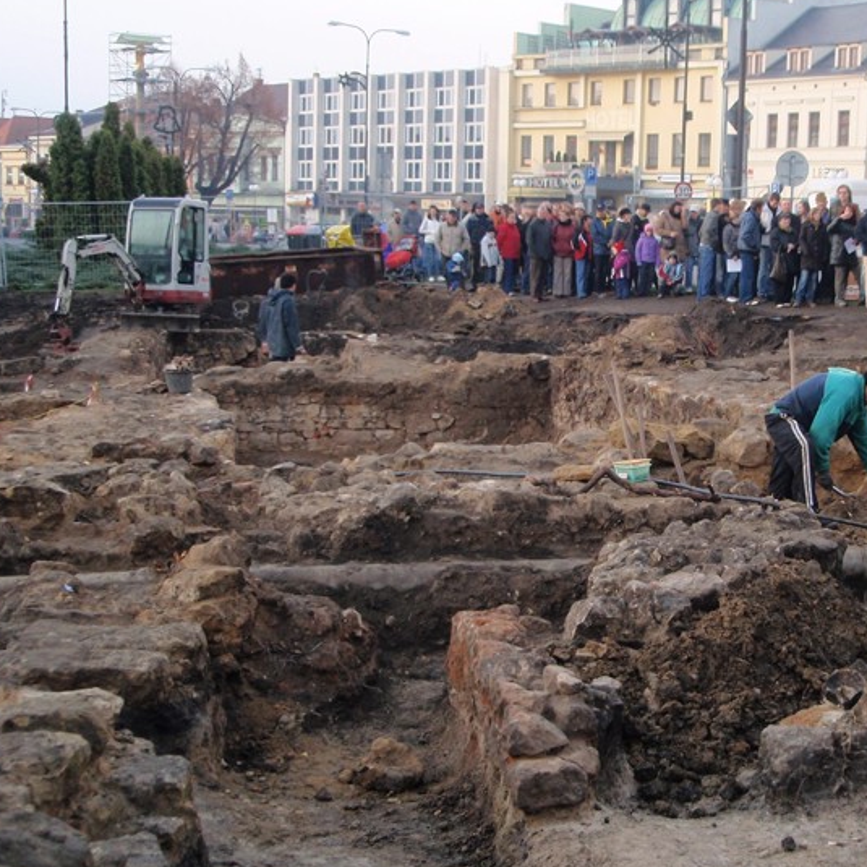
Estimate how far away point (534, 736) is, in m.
5.973
